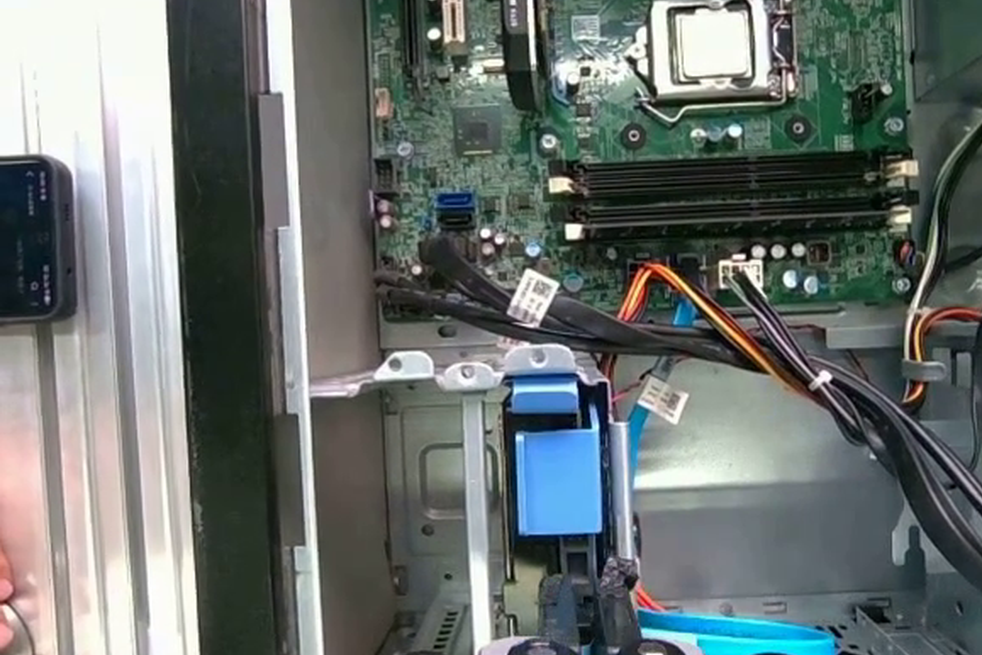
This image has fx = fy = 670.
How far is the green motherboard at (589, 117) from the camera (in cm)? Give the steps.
Actual size ≈ 24.4 cm
Edge pixels: (375, 117), (906, 117)
Size in the image = 906 − 375 = 531 px
Distance = focal length × actual size / size in the image = 670 × 24.4 / 531 = 30.8 cm
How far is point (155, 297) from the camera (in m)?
0.333
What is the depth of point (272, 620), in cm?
15.5
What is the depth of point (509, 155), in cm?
30.9
